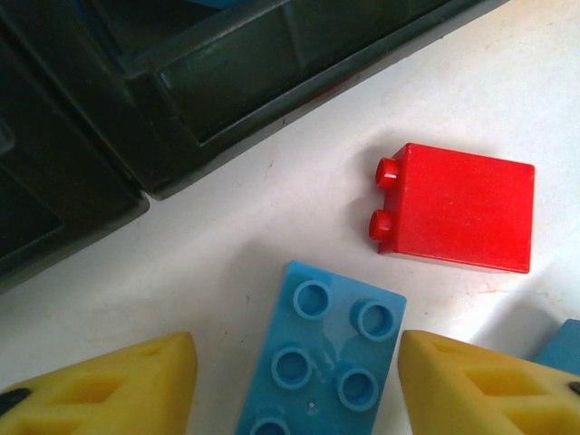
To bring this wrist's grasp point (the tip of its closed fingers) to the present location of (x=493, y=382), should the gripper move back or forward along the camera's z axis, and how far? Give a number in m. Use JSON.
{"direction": "back", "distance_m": 0.022}

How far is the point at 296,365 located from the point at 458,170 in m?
0.068

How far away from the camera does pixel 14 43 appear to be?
0.172ft

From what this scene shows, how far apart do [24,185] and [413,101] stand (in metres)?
0.110

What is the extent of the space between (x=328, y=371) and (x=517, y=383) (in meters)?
0.039

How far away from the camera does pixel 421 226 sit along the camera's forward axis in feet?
0.317

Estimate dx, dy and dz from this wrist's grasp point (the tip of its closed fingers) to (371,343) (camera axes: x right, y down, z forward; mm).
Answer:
(18, -4, -7)

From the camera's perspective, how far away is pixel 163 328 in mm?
103

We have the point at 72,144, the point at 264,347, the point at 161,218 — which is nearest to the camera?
the point at 72,144

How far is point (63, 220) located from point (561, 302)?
13.9 centimetres

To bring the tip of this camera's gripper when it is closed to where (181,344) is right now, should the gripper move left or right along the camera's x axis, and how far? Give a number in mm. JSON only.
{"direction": "left", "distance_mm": 28}

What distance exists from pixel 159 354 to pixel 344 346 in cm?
4.3

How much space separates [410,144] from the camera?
100 mm

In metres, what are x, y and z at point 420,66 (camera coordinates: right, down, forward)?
(0.044, -0.051, 0.120)

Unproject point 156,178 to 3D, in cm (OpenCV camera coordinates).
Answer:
(-2.8, -0.8, 7.5)

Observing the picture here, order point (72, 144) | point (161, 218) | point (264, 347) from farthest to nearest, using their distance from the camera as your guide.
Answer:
point (161, 218) → point (264, 347) → point (72, 144)

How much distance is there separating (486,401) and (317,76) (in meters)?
0.072

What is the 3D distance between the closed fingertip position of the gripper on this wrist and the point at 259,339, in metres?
0.015

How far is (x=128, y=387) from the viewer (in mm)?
65

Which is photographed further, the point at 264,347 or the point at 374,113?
the point at 374,113

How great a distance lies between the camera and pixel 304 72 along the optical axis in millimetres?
80

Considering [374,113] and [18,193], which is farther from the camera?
[374,113]

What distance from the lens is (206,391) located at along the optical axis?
0.331 ft

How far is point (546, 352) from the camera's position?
10.4cm

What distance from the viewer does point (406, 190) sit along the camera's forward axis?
9.8cm

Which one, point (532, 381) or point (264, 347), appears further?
point (264, 347)

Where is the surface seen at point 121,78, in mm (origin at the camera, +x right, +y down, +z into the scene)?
(-29, -24, 62)
